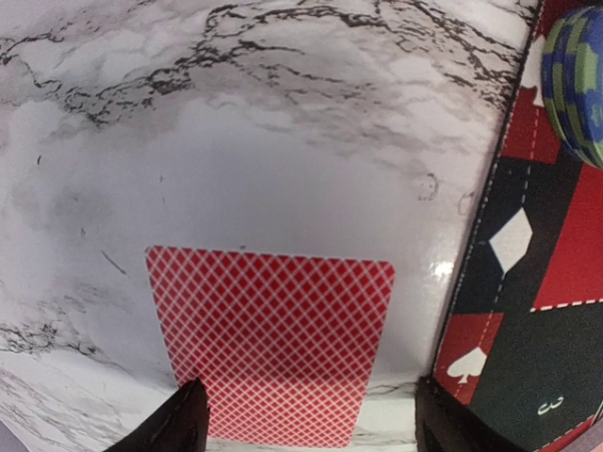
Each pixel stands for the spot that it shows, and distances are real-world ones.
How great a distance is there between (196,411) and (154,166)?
0.075 m

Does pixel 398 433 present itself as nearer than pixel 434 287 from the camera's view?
No

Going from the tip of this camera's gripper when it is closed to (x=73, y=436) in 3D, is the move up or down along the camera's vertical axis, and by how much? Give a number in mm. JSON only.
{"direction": "down", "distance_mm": 70}

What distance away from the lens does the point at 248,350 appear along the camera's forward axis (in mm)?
85

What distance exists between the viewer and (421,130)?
0.061 meters

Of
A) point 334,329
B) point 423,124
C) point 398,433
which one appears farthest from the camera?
point 398,433

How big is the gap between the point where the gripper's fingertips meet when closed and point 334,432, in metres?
0.026

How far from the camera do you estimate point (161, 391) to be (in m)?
0.097

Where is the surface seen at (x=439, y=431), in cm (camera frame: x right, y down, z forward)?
(3.6, 5.5, 7.1)

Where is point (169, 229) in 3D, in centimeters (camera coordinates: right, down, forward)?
(-3.3, -0.1, 7.2)

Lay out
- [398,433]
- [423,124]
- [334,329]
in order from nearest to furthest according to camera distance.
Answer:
[423,124] < [334,329] < [398,433]

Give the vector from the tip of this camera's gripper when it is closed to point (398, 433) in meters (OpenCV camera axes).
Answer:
(0.034, 0.025, 0.011)

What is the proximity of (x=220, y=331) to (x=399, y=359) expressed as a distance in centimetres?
5.2

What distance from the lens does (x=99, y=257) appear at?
0.076 meters

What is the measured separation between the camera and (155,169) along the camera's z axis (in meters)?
0.066

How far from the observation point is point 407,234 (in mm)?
71

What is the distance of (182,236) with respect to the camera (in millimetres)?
72

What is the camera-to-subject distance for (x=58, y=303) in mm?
84

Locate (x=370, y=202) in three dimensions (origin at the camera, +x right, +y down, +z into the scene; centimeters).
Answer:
(1.4, -0.6, 6.8)

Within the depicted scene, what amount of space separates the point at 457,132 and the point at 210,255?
6.3 centimetres

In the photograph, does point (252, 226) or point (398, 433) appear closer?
point (252, 226)

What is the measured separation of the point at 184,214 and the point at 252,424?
0.177 ft

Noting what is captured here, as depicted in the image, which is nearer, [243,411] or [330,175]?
[330,175]

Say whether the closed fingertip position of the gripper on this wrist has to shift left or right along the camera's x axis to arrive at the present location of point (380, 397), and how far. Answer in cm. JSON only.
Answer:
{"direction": "right", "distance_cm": 2.3}

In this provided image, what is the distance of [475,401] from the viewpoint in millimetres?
93

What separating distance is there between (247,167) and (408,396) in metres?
0.088

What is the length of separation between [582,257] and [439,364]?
5.5 cm
